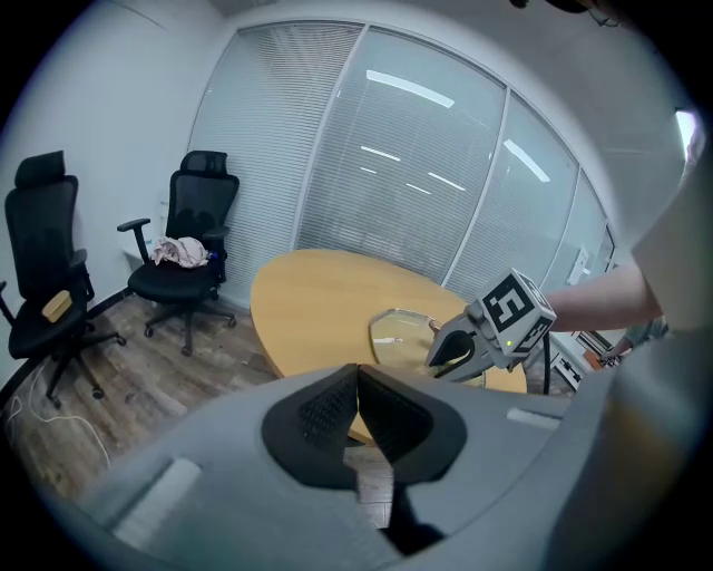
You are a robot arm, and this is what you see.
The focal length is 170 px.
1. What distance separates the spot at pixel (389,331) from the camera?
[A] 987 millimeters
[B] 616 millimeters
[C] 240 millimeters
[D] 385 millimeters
D
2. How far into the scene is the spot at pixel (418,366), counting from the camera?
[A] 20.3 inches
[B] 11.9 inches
B
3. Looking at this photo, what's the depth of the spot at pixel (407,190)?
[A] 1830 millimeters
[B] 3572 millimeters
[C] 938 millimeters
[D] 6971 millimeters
C
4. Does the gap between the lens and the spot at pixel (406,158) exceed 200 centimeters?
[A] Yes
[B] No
B
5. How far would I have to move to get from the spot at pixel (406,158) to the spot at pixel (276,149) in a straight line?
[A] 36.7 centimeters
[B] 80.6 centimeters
B
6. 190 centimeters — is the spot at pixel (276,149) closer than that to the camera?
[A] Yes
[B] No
A
